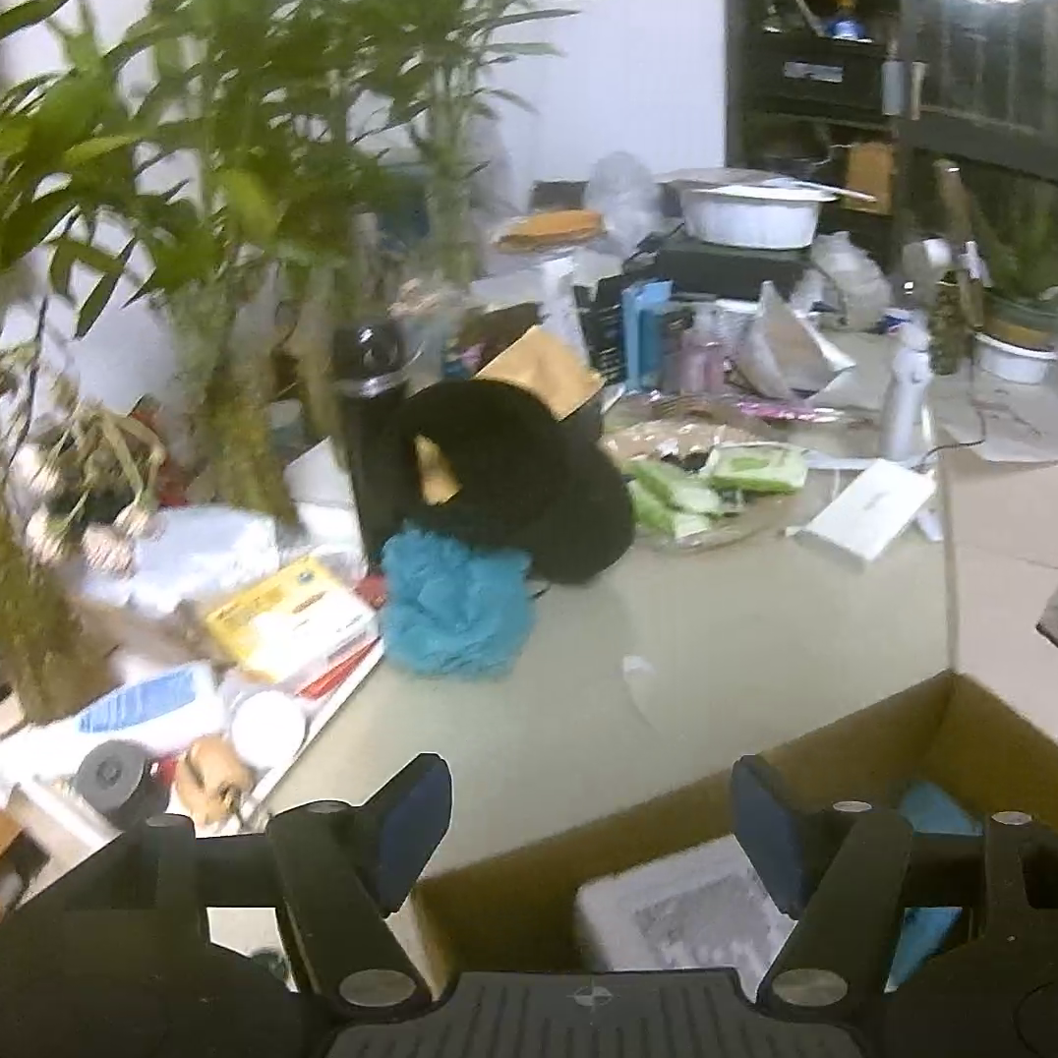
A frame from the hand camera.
Question: With the gripper at the image centre, which of its sides is less likely to bump the white flat box at (869, 509), left or right? Answer in JSON.
Answer: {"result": "left"}

Question: With y measured downward from the top of the image, whose center has the lower y number, the teal bath pouf or the black flask? Answer in JSON.
Answer: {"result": "the black flask"}

Question: If y increases upward from the bottom of the image, is the y of the black flask minus the y of the white pack negative or positive? Answer in JSON.
Answer: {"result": "positive"}

Question: If the teal bath pouf and the white pack got mixed up and traded places, where would the white pack sit relative to the teal bath pouf afterward, left or right? Answer in JSON.
Answer: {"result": "left"}

Question: If they were exactly equal in size, which would fill more of the frame: the teal bath pouf or the white pack? Answer in JSON.
Answer: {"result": "the white pack"}

Question: To narrow the gap between the white pack and the teal bath pouf by nudging only the teal bath pouf, which side of the teal bath pouf do you touch, left or right, in the camera's view? Answer in JSON.
Answer: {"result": "left"}

